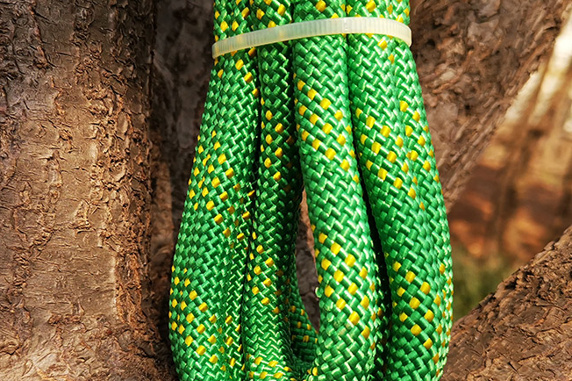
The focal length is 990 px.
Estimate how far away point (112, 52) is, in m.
0.227
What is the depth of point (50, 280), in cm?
21.4
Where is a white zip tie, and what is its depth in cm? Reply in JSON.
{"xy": [311, 32], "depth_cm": 21.5}
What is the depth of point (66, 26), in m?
0.218
